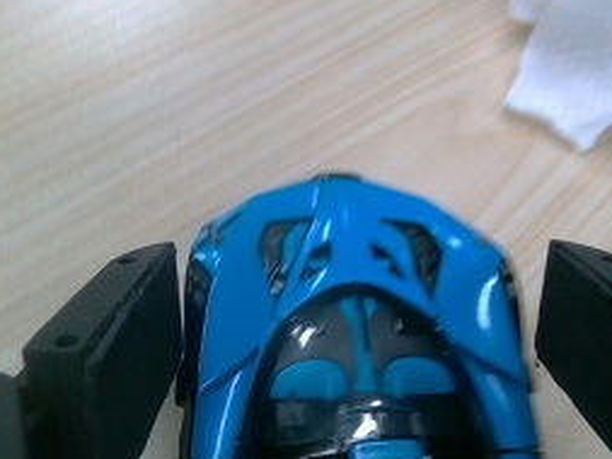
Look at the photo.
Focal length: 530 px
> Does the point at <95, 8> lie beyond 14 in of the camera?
No.
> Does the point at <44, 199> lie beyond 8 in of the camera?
No.
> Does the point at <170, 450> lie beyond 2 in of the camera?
Yes.
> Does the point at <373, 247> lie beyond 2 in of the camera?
Yes.
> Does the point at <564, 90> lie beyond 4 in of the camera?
Yes.
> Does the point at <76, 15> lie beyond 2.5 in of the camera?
Yes.
